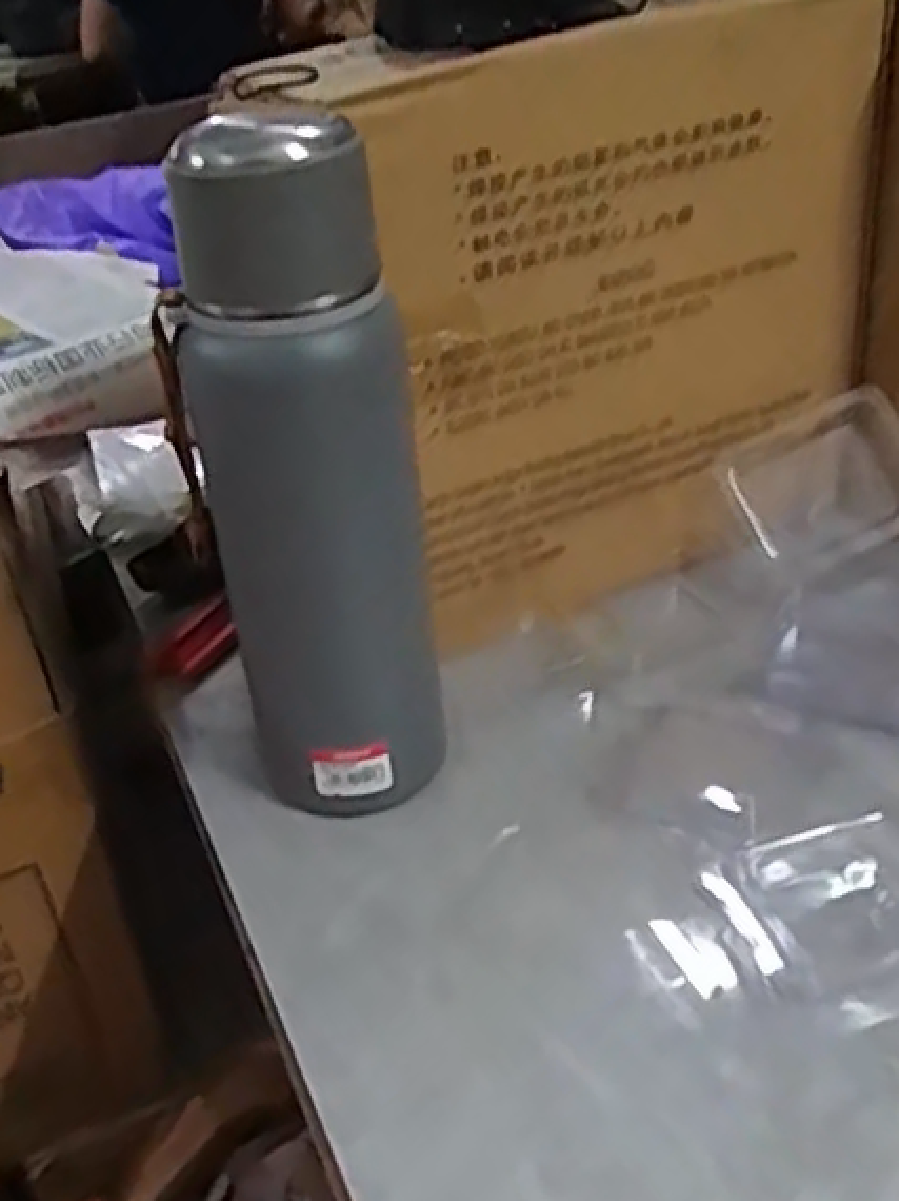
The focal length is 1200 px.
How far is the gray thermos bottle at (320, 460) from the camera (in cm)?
45.8
